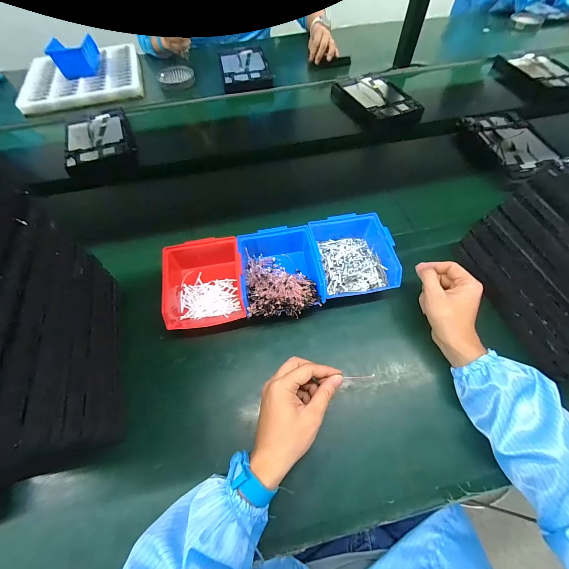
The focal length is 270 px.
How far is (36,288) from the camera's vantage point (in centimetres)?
25.0

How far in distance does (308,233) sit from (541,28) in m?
1.49

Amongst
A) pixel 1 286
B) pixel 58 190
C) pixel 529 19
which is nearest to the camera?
pixel 1 286

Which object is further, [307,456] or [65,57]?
[65,57]

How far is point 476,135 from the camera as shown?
64.8 centimetres

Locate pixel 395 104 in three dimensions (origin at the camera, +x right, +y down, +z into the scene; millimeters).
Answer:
(310, -499, 739)

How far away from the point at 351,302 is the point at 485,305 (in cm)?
22.9

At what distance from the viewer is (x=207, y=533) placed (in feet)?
0.80

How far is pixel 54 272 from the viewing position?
278 millimetres

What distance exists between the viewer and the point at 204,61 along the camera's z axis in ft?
2.91

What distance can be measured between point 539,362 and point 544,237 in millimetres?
179

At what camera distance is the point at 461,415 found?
0.35 m

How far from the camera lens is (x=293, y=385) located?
0.31 metres

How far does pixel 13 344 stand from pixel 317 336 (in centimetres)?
33.3

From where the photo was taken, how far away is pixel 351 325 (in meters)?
0.42

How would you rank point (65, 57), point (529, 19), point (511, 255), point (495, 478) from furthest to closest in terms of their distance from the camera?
point (529, 19) > point (65, 57) > point (511, 255) > point (495, 478)

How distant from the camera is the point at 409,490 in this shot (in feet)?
1.06

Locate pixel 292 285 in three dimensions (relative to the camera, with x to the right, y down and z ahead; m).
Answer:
(0.013, 0.002, 0.419)

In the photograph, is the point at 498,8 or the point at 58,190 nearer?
the point at 58,190

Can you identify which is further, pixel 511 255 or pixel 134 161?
pixel 134 161

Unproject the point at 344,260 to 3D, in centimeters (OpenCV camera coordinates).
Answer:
(10.3, -4.1, 45.7)

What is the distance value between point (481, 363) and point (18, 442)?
0.48m

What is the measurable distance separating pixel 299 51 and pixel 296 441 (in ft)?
4.30
